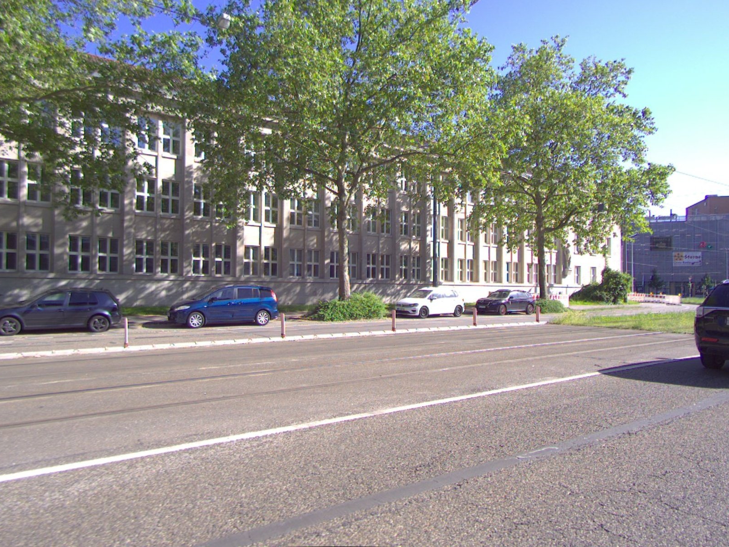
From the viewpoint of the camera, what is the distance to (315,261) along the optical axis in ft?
107

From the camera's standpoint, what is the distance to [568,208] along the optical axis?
32.8 m

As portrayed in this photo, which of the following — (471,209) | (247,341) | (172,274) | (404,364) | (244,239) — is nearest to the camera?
(404,364)

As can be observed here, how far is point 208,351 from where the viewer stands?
10210mm

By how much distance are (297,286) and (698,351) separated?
2530 cm

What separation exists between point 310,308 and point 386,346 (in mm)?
15075

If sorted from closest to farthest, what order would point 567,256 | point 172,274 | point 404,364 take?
point 404,364 → point 172,274 → point 567,256

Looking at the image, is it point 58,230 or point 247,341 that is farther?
point 58,230

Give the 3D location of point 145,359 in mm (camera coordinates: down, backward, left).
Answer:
(1720, -9036, 4531)

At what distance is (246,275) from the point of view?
2937 cm

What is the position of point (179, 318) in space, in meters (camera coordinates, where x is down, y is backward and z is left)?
(1.65, -16.61, 7.01)

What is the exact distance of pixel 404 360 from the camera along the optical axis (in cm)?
927

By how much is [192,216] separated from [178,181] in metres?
2.16

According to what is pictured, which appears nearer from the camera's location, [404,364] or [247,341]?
[404,364]

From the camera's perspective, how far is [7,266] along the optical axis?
22.0m

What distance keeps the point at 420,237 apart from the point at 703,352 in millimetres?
30669

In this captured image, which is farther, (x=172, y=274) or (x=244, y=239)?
(x=244, y=239)

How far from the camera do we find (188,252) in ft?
88.5

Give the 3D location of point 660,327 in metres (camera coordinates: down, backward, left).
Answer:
(1.92, -17.14, -10.90)

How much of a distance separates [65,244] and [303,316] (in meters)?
13.8

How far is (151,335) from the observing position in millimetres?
14261

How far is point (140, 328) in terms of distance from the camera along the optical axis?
53.2 feet

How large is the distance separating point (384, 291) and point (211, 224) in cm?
1433
